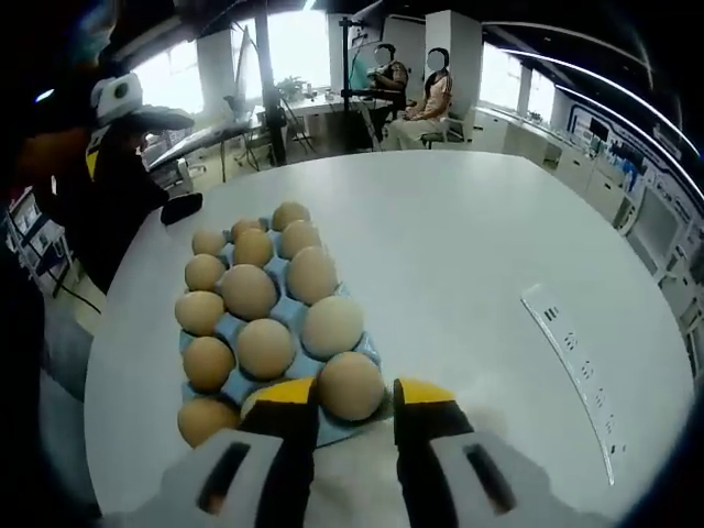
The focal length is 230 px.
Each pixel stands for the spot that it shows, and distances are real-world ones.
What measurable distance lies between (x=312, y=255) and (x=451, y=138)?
2.007 metres

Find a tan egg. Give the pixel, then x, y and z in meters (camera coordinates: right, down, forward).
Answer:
[351, 385], at (-0.002, 0.058, 0.107)

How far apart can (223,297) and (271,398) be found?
107 mm

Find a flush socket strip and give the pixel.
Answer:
[571, 354]

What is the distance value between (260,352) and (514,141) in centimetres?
315.1

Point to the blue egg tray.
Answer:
[372,354]

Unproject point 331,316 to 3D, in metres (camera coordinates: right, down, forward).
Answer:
(-0.014, 0.028, 0.142)

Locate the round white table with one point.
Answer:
(462, 253)

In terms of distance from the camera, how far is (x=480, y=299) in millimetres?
204

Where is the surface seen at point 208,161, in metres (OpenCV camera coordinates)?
(-2.414, -1.815, 2.960)

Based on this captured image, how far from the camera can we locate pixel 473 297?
0.207 meters

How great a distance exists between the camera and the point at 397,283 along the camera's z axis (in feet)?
0.729

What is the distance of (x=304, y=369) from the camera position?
13.0 centimetres

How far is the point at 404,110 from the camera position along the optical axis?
1706 mm

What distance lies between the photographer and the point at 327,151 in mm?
2147

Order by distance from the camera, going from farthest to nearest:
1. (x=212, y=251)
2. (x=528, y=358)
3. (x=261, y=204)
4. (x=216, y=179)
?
(x=216, y=179) > (x=261, y=204) > (x=212, y=251) > (x=528, y=358)

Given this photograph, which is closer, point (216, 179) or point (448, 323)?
point (448, 323)

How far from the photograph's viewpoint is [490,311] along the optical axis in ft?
0.636

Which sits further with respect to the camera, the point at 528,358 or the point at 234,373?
the point at 528,358

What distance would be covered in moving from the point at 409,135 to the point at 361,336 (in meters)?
1.856

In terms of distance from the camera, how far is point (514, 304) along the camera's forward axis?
198 mm
